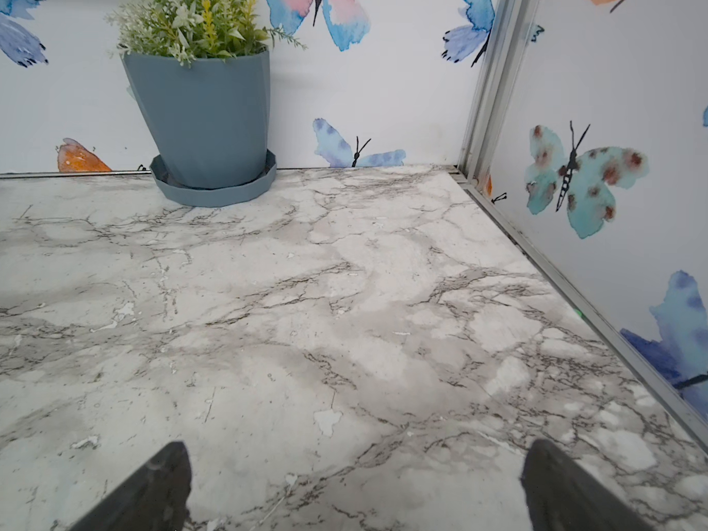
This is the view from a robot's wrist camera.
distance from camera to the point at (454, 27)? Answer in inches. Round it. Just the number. 17
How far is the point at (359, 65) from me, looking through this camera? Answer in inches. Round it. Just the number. 17
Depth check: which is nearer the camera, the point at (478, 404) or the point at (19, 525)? point at (19, 525)
